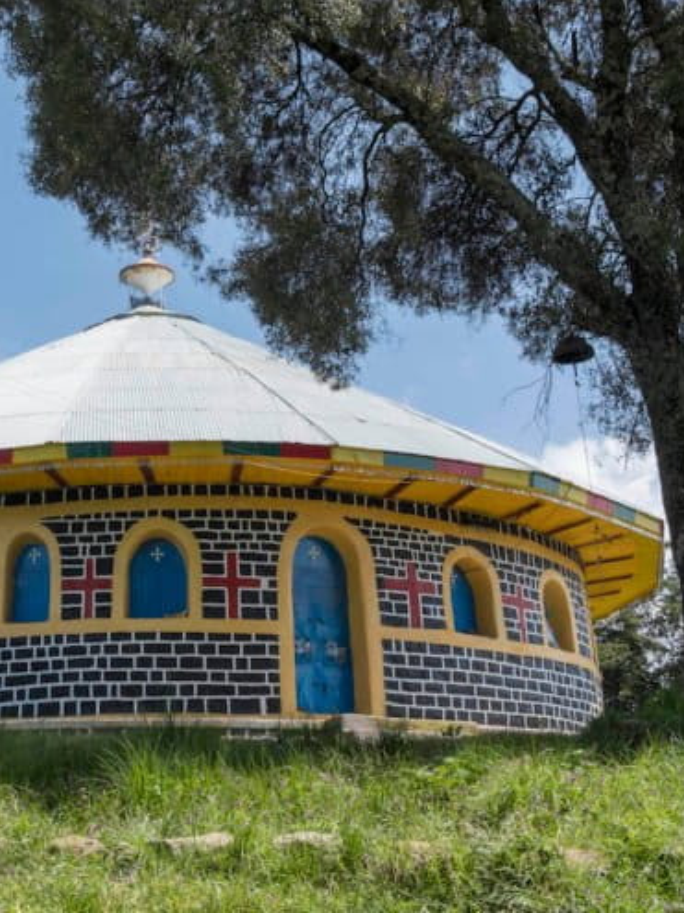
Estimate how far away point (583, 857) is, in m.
5.570
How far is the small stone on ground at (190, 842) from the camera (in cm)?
599.6
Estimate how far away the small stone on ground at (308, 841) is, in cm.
589.8
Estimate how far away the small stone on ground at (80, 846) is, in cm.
612.7
